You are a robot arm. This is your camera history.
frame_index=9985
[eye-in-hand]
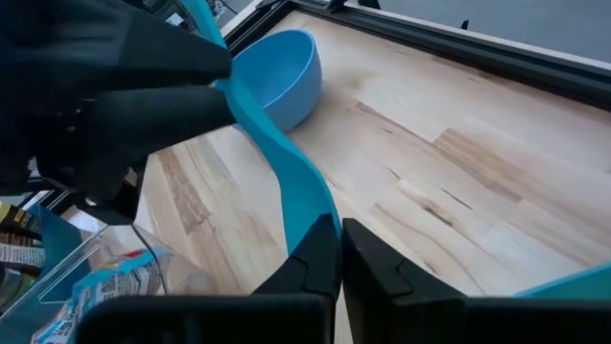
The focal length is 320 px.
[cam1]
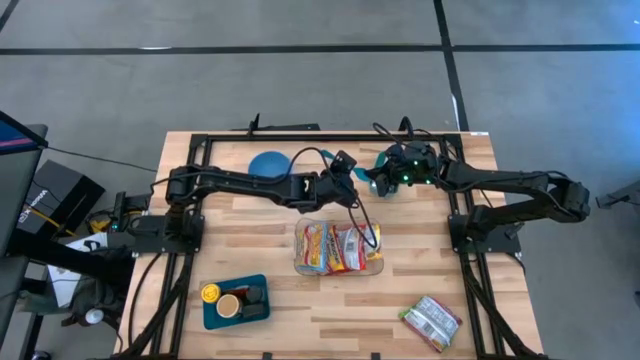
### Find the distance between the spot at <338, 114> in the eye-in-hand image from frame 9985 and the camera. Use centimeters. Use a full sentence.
The distance between the lens and the spot at <338, 114> in the eye-in-hand image from frame 9985 is 38.7 centimetres.

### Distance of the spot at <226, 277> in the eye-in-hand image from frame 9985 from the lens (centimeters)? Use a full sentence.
The picture puts the spot at <226, 277> in the eye-in-hand image from frame 9985 at a depth of 33.0 centimetres.

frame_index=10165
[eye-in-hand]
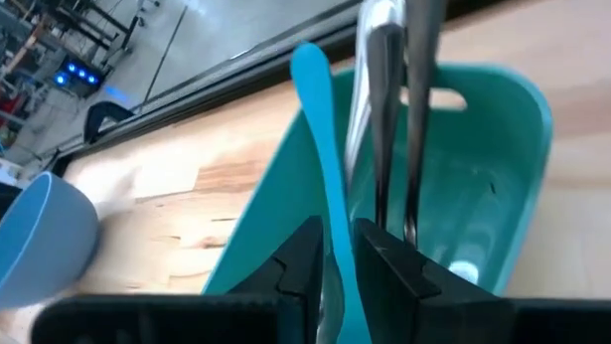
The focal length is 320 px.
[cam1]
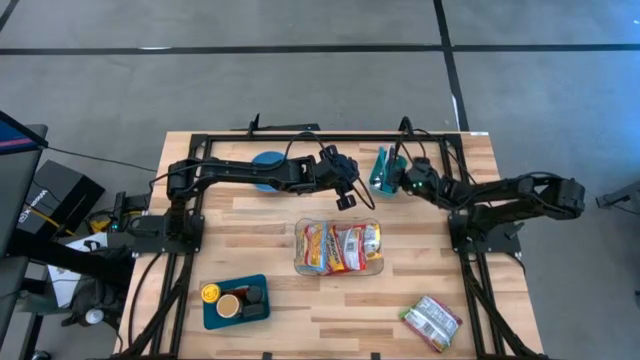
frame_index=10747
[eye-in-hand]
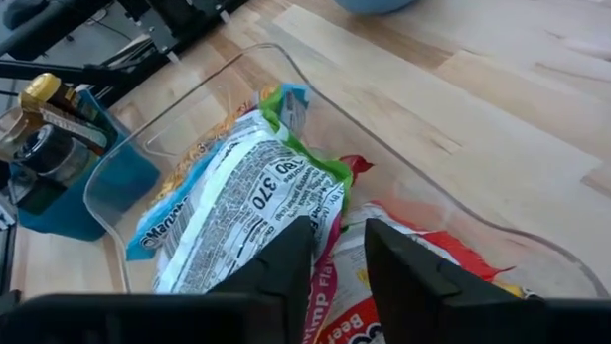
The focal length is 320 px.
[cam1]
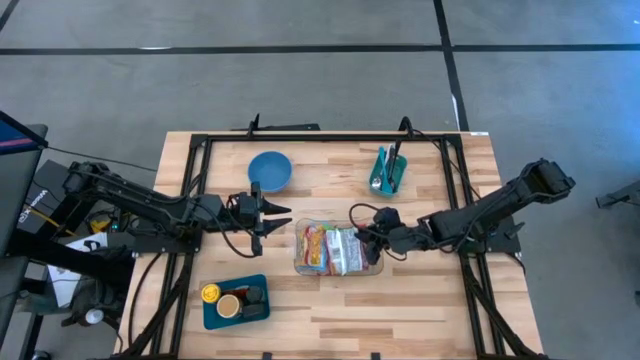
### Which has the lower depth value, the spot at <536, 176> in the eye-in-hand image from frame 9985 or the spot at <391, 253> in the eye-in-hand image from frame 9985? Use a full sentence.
Comparing the spot at <536, 176> in the eye-in-hand image from frame 9985 with the spot at <391, 253> in the eye-in-hand image from frame 9985, the nearer to the camera is the spot at <391, 253> in the eye-in-hand image from frame 9985.

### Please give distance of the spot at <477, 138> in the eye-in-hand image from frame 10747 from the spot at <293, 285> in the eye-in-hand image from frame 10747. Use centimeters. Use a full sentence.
Measured point to point, the spot at <477, 138> in the eye-in-hand image from frame 10747 and the spot at <293, 285> in the eye-in-hand image from frame 10747 are 23.1 centimetres apart.

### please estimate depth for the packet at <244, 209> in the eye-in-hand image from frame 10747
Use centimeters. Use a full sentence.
The packet at <244, 209> in the eye-in-hand image from frame 10747 is at a depth of 14.1 centimetres.

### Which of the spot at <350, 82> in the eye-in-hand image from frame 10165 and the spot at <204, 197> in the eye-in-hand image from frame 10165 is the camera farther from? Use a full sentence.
Checking the spot at <350, 82> in the eye-in-hand image from frame 10165 against the spot at <204, 197> in the eye-in-hand image from frame 10165, the farther from the camera turns out to be the spot at <204, 197> in the eye-in-hand image from frame 10165.

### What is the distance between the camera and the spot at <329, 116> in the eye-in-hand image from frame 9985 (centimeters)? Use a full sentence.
Judging by eye, the spot at <329, 116> in the eye-in-hand image from frame 9985 is 39.2 centimetres from the camera.

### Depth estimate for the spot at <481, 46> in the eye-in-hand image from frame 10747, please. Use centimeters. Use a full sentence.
Looking through the camera, the spot at <481, 46> in the eye-in-hand image from frame 10747 is about 29.4 centimetres away.

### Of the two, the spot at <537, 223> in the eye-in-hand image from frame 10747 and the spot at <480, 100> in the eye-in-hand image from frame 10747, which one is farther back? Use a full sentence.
Out of the spot at <537, 223> in the eye-in-hand image from frame 10747 and the spot at <480, 100> in the eye-in-hand image from frame 10747, the one further from the camera is the spot at <480, 100> in the eye-in-hand image from frame 10747.

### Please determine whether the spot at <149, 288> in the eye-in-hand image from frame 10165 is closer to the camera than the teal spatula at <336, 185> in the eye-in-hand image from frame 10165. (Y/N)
N

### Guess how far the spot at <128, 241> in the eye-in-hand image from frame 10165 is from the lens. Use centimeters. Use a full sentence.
Seen from the camera, the spot at <128, 241> in the eye-in-hand image from frame 10165 lies at a depth of 33.5 centimetres.

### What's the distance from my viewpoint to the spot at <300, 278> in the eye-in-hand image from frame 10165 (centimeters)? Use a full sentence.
Relative to the camera, the spot at <300, 278> in the eye-in-hand image from frame 10165 sits at a depth of 6.4 centimetres.

